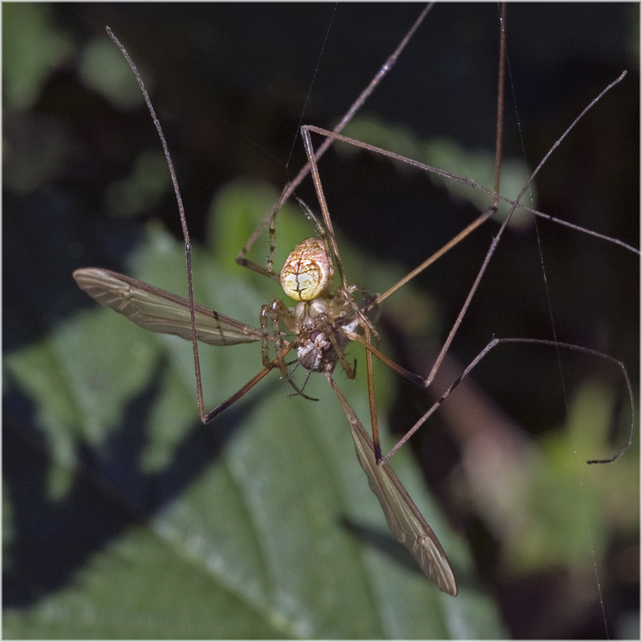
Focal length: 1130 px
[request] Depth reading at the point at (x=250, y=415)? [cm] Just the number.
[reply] 9.7
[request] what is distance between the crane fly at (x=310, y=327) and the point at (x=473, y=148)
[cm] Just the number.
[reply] 2.4
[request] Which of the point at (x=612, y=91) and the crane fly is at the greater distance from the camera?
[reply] point at (x=612, y=91)
